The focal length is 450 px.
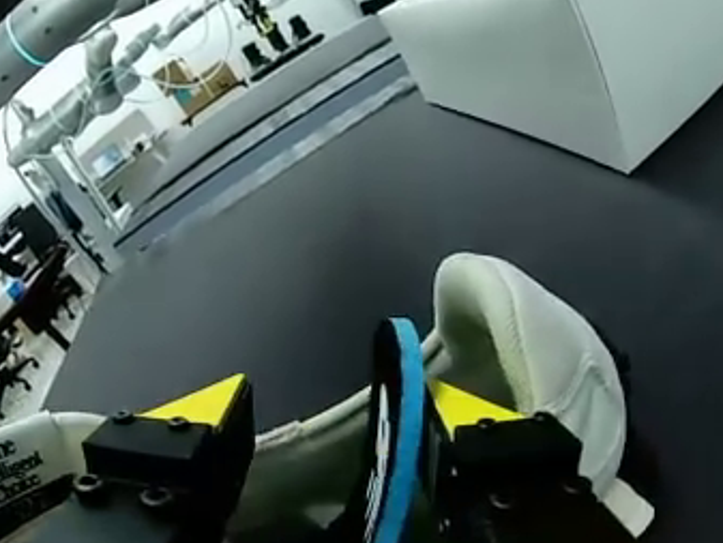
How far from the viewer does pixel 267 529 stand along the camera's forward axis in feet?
0.460

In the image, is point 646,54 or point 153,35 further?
point 153,35

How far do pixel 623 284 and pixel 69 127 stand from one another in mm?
1821

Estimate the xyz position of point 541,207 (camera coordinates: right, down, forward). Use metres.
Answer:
(0.129, -0.043, 0.302)

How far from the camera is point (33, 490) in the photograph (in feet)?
0.264

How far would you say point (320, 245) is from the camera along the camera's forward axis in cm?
43.9

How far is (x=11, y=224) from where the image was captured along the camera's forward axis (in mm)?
4042

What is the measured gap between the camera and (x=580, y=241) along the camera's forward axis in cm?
25.8

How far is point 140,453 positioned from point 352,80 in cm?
107.3

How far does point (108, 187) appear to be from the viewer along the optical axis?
392.4 cm

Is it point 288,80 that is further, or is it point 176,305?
point 288,80

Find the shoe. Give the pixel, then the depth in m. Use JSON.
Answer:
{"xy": [528, 333], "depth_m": 0.105}

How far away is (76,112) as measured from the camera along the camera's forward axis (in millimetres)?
1374

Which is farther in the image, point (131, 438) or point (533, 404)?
point (533, 404)

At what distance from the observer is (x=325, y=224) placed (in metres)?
0.470

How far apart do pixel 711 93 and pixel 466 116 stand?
28.0 cm

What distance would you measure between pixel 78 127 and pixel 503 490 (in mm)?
1886

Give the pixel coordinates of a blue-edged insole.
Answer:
[389,466]

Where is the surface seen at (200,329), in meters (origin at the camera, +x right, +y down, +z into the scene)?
(-0.162, 0.062, 0.436)
